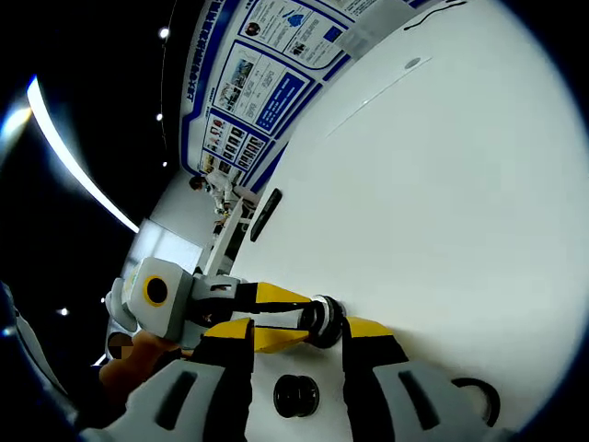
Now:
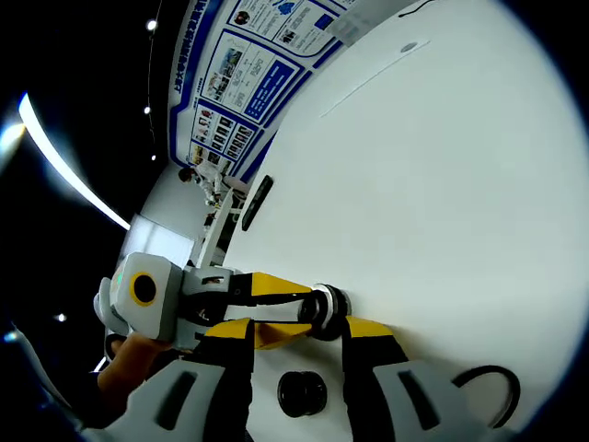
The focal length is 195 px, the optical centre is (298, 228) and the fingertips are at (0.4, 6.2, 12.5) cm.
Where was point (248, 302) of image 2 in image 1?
[253, 309]
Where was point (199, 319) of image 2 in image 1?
[205, 322]
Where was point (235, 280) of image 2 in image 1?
[241, 288]
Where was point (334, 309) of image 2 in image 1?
[330, 318]
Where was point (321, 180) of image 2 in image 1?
[327, 196]
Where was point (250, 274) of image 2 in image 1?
[256, 284]
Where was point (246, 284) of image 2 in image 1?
[251, 292]
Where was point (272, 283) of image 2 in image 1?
[276, 292]
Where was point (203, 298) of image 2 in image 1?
[211, 304]
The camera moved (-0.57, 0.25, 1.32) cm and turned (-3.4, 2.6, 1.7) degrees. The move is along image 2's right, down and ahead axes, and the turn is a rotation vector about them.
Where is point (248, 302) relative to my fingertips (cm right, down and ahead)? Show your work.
In image 1: (253, 309)
Lens distortion: small
With the camera's turn undone = (253, 309) rotated by (3.4, -2.6, -1.7) degrees = (247, 298)
Parallax in y = 298 - 302 = -4 px, too small to triangulate
Depth: about 15.0 cm
Right of the camera: about -4.1 cm
Down from the camera: about 6.2 cm
Offset = (right, down, depth) - fingertips = (-4.1, 6.2, 15.0) - (0.4, 6.2, 12.5) = (-4.5, 0.0, 2.5) cm
Between the fingers? no
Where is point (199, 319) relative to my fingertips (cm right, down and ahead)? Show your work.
In image 1: (205, 322)
Lens distortion: too large to triangulate
Depth: about 14.7 cm
Right of the camera: about -9.0 cm
Down from the camera: about 8.3 cm
Offset = (right, down, depth) - fingertips = (-9.0, 8.3, 14.7) - (0.4, 6.2, 12.5) = (-9.4, 2.1, 2.2) cm
Between the fingers? no
